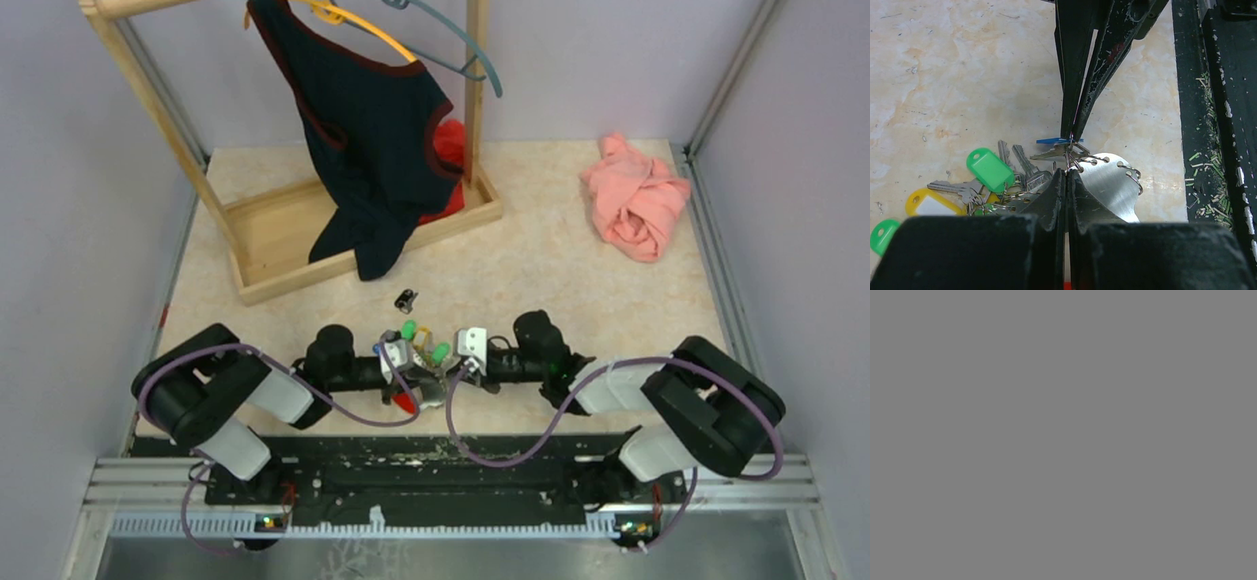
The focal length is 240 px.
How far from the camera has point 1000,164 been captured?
0.185 meters

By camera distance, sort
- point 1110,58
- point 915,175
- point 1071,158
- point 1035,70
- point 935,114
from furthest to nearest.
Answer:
point 1035,70
point 935,114
point 915,175
point 1071,158
point 1110,58

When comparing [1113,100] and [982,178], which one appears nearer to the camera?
[982,178]

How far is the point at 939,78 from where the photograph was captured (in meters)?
0.235

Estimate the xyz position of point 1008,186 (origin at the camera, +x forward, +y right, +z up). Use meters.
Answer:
(0.176, -0.043, -0.031)

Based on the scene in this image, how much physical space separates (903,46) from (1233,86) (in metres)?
0.344

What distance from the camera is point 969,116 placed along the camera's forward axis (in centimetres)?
21.4

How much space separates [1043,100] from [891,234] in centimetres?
15.7

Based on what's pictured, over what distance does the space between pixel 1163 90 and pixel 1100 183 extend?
12.7cm

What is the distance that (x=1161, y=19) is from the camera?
27.0 cm

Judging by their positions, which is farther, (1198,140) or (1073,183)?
(1198,140)

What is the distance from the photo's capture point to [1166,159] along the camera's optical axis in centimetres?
19.2

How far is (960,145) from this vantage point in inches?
7.89

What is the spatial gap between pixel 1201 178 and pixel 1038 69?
0.182 m

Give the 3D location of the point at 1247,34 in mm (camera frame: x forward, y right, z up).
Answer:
(251, 194, 119)

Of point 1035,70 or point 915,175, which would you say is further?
point 1035,70

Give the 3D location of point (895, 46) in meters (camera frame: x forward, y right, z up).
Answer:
(0.256, -0.187, 0.108)

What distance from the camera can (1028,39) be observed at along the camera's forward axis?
0.258m

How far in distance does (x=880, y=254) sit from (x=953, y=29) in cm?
23.3

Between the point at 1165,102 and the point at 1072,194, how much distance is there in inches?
6.22

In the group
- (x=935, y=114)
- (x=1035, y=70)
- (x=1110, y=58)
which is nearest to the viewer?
(x=1110, y=58)

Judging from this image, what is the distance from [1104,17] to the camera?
105mm

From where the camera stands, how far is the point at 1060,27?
4.25 inches
